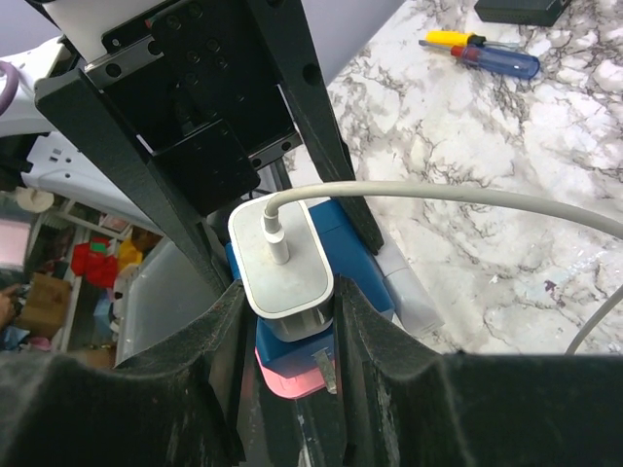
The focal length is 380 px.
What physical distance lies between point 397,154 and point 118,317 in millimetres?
2216

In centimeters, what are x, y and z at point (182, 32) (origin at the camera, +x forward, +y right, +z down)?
(15.6, -5.5, -8.4)

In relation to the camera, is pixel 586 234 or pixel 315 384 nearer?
pixel 315 384

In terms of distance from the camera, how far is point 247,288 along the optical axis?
0.115m

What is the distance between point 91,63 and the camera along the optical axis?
0.159m

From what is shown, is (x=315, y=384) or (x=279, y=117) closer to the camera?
(x=315, y=384)

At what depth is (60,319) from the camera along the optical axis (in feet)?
6.686

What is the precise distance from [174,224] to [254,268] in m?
0.063

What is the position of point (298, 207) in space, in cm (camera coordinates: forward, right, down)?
(12.6, -0.5, -0.9)

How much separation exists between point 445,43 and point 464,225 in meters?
0.259

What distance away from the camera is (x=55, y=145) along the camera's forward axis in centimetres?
43.6

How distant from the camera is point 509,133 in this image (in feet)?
1.301

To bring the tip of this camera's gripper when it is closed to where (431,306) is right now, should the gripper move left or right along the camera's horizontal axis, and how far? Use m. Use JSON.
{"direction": "right", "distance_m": 0.057}

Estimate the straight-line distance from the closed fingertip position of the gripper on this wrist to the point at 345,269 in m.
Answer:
0.022

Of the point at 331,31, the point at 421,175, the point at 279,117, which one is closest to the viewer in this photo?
the point at 279,117

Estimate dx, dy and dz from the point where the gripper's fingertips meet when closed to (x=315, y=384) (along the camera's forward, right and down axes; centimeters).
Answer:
(3.9, 0.6, 5.4)

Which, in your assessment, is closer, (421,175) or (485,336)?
(485,336)

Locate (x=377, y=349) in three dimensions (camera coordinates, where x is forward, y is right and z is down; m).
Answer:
(0.077, 0.013, 0.023)

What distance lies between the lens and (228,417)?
0.257 ft

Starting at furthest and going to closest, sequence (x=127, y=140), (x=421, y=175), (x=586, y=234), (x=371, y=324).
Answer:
(x=421, y=175) → (x=586, y=234) → (x=127, y=140) → (x=371, y=324)

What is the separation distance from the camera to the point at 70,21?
14.8cm

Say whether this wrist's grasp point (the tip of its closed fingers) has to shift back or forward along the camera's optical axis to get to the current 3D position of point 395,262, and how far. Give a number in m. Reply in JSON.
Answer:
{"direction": "forward", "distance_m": 0.023}

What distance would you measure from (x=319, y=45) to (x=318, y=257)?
67.7 cm

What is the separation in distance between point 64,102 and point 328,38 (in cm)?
63.9

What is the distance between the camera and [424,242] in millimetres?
419

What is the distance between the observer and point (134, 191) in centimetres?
16.1

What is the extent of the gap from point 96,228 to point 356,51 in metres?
2.300
